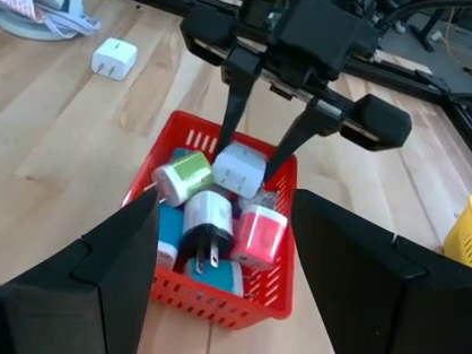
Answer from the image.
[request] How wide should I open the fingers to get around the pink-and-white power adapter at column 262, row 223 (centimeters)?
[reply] around 2.8 cm
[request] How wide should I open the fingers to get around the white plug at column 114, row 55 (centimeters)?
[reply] around 4.4 cm
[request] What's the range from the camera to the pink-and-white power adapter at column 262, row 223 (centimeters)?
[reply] around 24.4 cm
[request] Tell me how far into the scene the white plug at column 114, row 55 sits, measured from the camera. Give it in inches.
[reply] around 16.5 in
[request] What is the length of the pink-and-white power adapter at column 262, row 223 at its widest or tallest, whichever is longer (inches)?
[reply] around 1.6 in
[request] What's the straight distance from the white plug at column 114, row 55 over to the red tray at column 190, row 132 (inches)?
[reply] around 6.6 in
